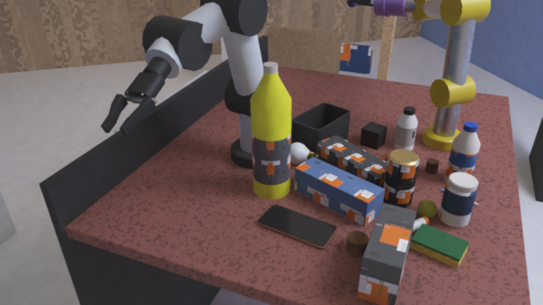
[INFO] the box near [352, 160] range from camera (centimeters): 104.8
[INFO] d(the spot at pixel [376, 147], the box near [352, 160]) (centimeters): 18.6
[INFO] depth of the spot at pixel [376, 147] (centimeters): 120.6
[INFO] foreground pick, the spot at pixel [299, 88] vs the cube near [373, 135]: cube near [373, 135]
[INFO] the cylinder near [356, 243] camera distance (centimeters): 84.7
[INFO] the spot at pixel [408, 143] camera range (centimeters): 119.0
